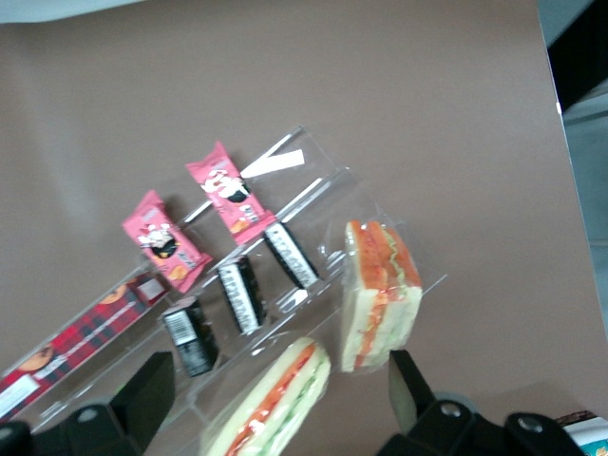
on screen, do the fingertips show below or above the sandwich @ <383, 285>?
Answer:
below
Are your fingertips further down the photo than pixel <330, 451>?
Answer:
no
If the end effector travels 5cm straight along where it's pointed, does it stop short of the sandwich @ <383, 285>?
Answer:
yes
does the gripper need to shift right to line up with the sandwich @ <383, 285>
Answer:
yes
